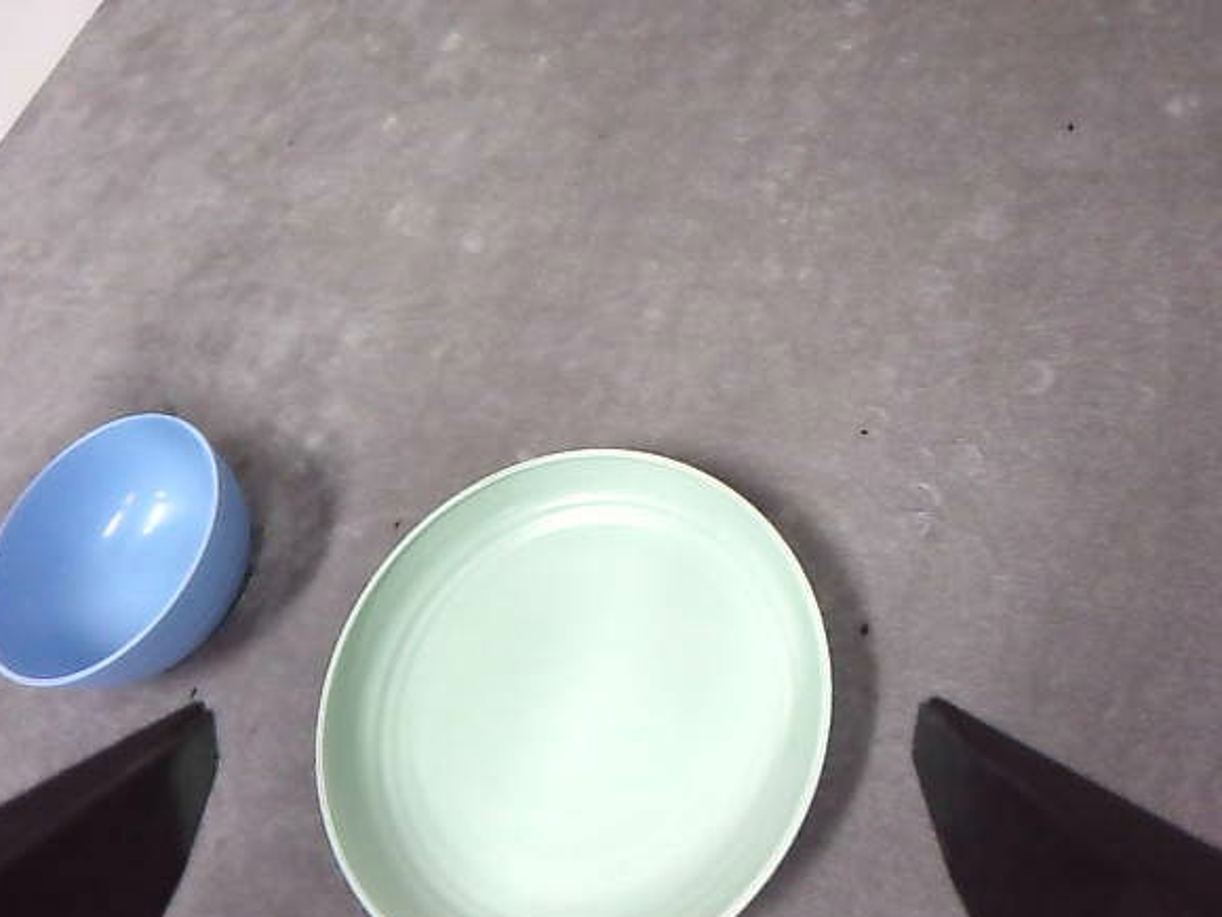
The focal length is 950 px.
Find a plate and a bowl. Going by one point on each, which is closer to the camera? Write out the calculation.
Plate: at (574, 719), depth: about 35.9 cm
Bowl: at (112, 549), depth: about 48.7 cm
Depths: 35.9 < 48.7
Closer: plate
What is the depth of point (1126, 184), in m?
0.38
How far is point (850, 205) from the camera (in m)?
0.43
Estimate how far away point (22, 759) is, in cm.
46.5
